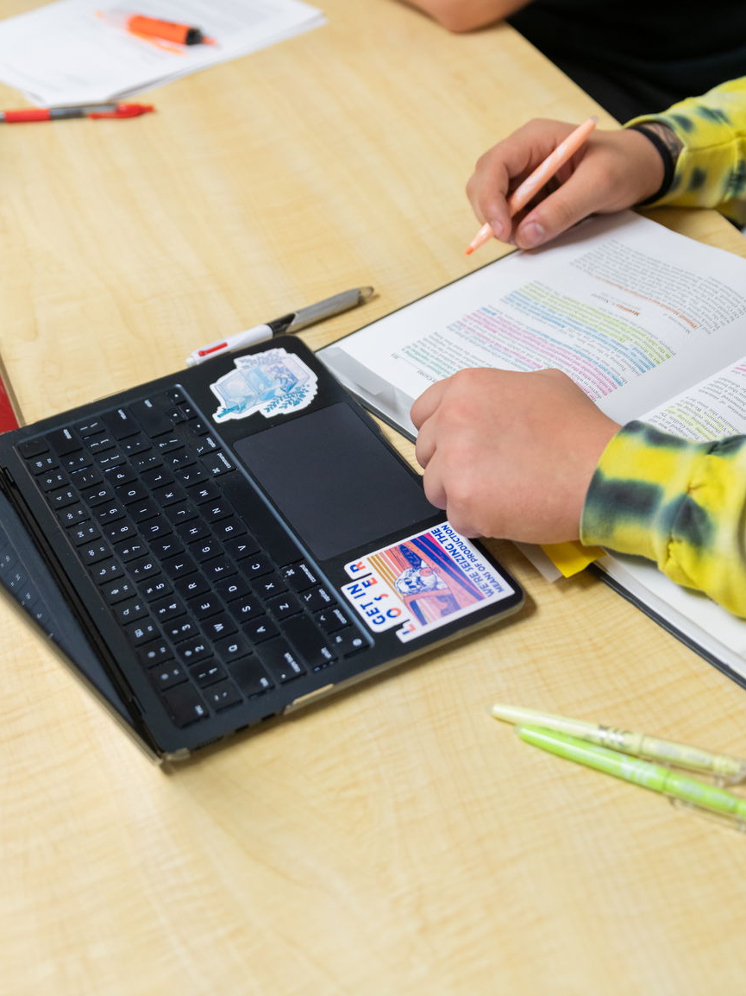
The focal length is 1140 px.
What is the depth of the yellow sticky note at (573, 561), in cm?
64.4
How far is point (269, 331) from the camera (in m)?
0.825
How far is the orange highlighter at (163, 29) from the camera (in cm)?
117.4
